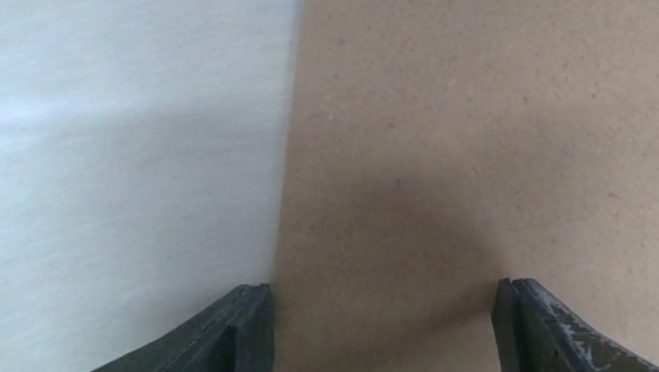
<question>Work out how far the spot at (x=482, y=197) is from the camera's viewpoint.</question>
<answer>146mm</answer>
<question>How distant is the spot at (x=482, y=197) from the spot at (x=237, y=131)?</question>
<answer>55mm</answer>
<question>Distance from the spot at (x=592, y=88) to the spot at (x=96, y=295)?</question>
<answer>114mm</answer>
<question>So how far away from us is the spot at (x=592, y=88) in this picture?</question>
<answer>139mm</answer>
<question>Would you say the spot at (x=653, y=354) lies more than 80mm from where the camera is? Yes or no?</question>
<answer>yes</answer>
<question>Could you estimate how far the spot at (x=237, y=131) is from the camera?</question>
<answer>144mm</answer>
